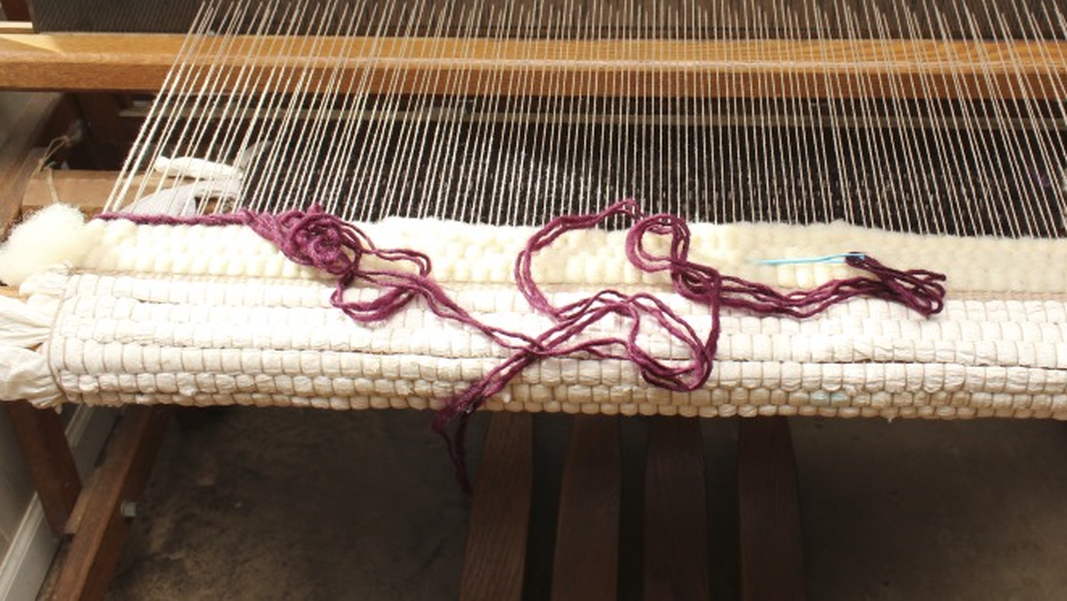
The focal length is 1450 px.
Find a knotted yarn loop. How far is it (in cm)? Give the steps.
Pixel: (578, 315)
Endpoints: (107, 218), (940, 309)
Size in the image = sqrt((940 - 107)**2 + (309 - 218)**2) = 838 px
True size ~ 53.0 cm
Distance = focal length * true size / size in the image = 1450 * 53.0 / 838 = 91.7 cm
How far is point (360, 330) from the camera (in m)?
0.906
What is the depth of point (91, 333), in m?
0.907
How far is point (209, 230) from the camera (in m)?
0.958
